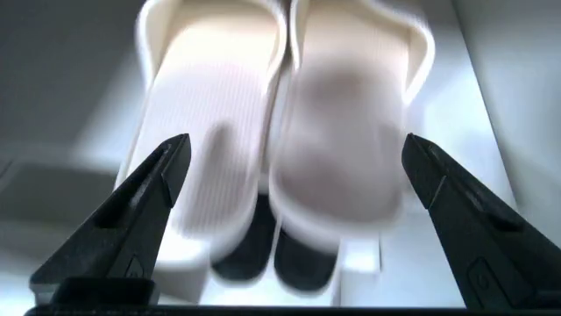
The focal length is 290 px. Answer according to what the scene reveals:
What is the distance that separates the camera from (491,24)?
0.248 meters

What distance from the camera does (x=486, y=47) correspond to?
256mm

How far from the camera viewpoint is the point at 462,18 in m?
0.256

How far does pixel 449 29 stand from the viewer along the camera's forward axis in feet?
0.862

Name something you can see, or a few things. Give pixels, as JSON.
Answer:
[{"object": "white slippers", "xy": [329, 132]}, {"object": "black slippers", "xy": [262, 254]}]
